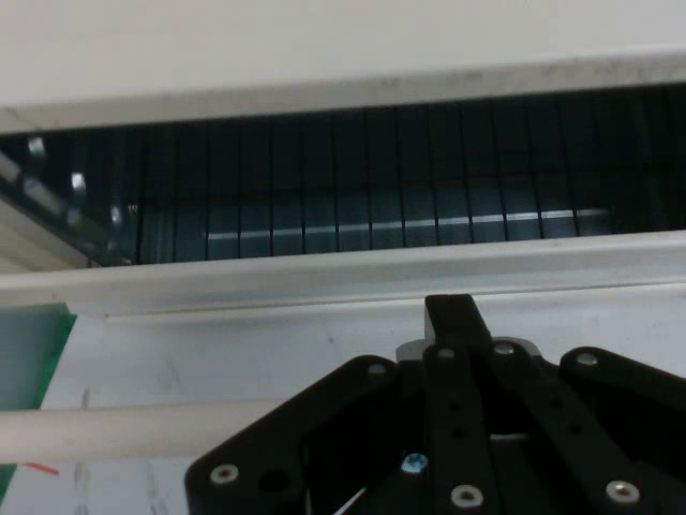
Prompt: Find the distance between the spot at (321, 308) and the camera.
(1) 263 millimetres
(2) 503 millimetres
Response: 2

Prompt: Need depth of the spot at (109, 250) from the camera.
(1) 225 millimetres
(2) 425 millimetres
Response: 2

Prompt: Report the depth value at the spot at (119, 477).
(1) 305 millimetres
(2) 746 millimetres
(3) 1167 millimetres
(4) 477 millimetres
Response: 4

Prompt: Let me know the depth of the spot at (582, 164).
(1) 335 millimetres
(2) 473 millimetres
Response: 2

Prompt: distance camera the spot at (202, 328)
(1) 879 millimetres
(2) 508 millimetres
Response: 2

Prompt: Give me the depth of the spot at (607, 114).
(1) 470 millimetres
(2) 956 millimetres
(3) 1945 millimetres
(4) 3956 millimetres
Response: 1

